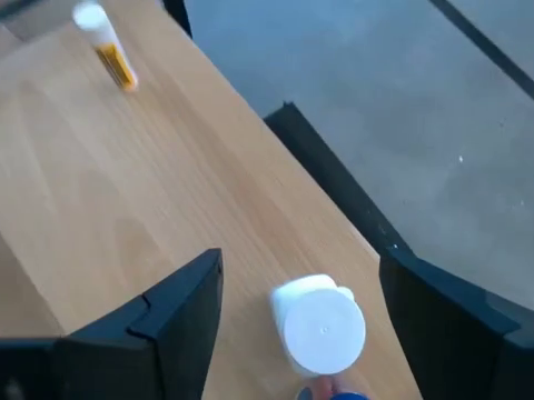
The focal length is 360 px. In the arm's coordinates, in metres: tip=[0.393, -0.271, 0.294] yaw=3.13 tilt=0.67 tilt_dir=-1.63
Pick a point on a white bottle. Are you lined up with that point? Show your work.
White bottle: at (318, 318)
Spot straight below the gripper: (279, 292)
Error right in the image ≈ 0.013 m
Error up in the image ≈ -0.016 m
Image right, in the arm's axes = (cos(yaw), sin(yaw)) = (cos(3.13), sin(3.13)) = (-1.000, 0.012)
Image up, in the arm's axes = (-sin(yaw), cos(yaw)) = (-0.012, -1.000)
Move = error right × image right + error up × image up = 0.013 × (-1.000, 0.012) + (-0.016) × (-0.012, -1.000) = (-0.013, 0.016) m
New position = tip + move = (0.393, -0.271) + (-0.013, 0.016) = (0.380, -0.255) m
Distance to move = √((-0.013)² + 0.016²) = 0.021 m
Lined up (within 0.02 m)? 0.021 ≥ 0.02, so no
